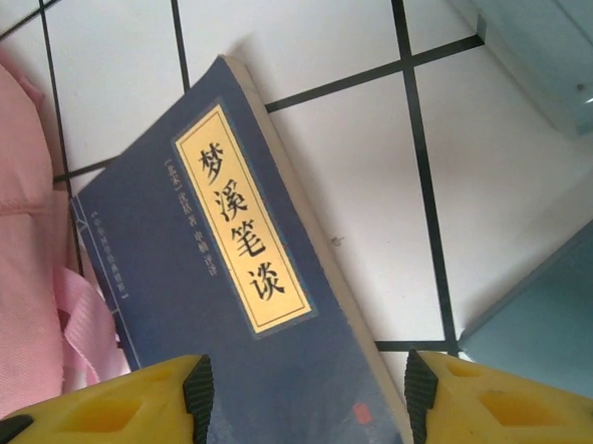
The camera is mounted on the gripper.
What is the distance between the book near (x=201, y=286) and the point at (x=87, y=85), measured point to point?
13.4 centimetres
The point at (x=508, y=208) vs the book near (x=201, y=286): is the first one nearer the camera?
Yes
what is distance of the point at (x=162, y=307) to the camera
18.7 centimetres
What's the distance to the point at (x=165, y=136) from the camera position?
17.9 centimetres
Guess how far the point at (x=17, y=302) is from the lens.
19.1 centimetres
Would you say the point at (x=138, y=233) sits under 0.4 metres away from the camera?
Yes
